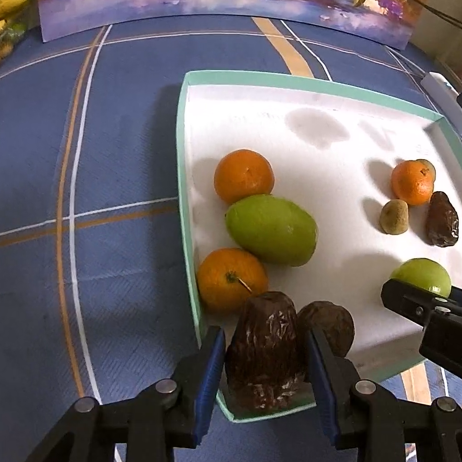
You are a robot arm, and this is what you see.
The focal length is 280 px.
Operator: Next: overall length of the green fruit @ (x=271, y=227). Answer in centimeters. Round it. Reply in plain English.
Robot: close to 5 cm
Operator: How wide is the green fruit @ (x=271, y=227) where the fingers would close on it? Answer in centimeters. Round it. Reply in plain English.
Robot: Roughly 3 cm.
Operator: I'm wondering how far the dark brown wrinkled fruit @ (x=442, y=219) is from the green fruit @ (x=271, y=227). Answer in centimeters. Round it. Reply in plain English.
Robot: Around 15 cm, point to point.
